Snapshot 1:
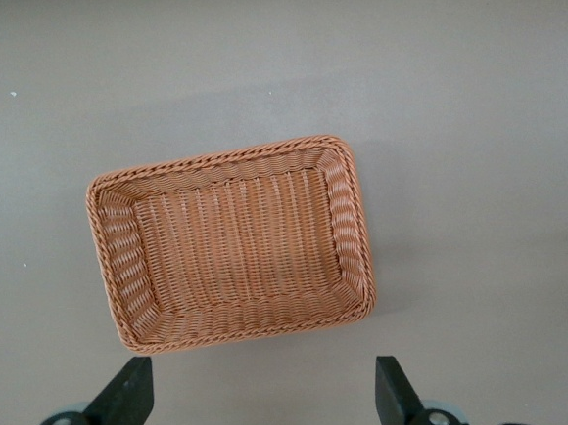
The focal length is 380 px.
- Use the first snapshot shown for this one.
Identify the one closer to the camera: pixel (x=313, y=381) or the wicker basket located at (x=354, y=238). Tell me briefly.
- The wicker basket located at (x=354, y=238), it seems.
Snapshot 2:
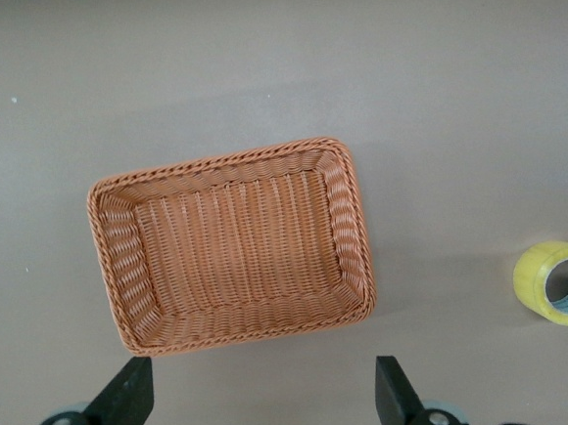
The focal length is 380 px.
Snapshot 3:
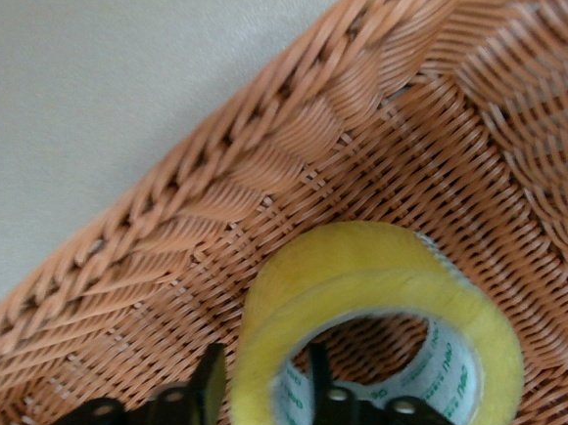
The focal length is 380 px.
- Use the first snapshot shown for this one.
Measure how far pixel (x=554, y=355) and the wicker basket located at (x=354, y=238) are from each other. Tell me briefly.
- Roughly 36.3 cm in a straight line.
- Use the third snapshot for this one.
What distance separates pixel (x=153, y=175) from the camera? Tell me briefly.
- Approximately 11.4 cm.
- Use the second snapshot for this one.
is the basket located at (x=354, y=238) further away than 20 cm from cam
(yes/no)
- yes
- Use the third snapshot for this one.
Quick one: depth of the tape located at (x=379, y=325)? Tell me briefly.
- 19.4 cm, roughly.
